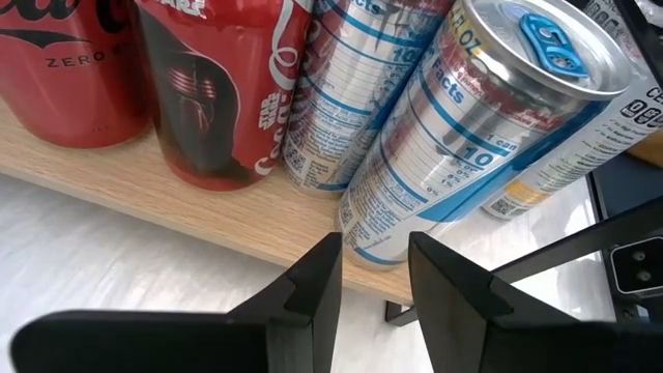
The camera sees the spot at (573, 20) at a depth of 4.1 in.
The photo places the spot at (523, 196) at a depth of 10.5 in.
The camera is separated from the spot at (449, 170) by 4.4 in.
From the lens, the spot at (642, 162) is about 16.9 in away.
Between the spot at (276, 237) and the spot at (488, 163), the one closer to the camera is the spot at (488, 163).
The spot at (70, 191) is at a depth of 6.7 in.
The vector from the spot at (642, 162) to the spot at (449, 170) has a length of 19.0 in.
